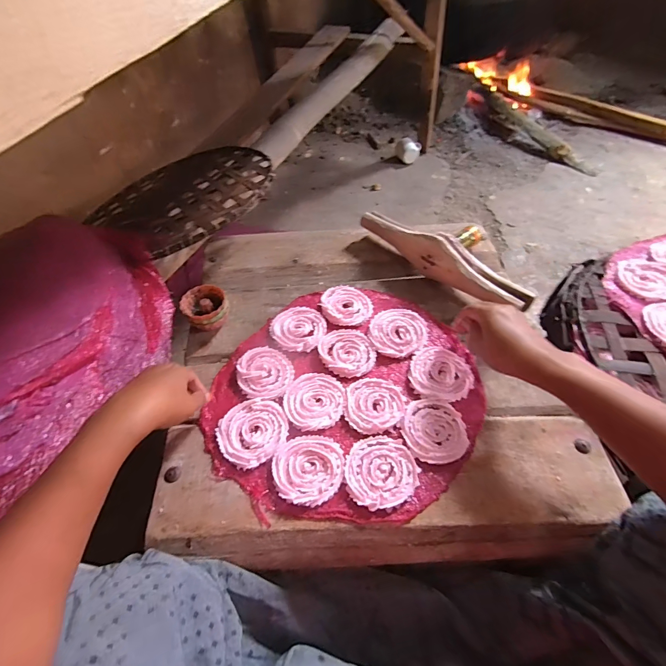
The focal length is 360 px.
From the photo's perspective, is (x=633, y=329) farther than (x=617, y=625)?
Yes

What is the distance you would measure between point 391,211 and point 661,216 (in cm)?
83.7

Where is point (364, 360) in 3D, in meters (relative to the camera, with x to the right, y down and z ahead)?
(0.043, 0.038, 0.483)

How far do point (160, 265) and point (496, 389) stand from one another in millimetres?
535

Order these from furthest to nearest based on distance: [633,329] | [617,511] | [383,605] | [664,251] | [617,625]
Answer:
[664,251], [633,329], [383,605], [617,511], [617,625]

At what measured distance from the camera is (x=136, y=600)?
0.923 feet

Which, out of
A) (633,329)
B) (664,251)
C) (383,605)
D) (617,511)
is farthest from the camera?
(664,251)

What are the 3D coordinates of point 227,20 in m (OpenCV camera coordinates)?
(-0.365, -1.079, 1.226)

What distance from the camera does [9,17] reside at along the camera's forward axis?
185mm

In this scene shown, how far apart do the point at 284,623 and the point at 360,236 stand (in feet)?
1.840

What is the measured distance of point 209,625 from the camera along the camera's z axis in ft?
0.994

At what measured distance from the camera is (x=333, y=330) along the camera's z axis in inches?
20.06

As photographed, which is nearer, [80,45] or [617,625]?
[80,45]

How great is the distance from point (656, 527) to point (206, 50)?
63.22 inches

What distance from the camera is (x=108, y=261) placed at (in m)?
0.516

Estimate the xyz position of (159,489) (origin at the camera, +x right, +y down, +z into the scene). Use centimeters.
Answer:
(-19.3, 17.4, 39.6)

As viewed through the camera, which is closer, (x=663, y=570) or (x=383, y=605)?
(x=663, y=570)

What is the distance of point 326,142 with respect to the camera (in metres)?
1.532

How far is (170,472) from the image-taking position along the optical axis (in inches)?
15.96

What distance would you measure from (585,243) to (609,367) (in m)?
0.774

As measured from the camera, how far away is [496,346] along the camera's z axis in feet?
1.307

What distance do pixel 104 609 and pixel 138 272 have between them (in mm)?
395

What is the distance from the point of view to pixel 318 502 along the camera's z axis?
377 mm
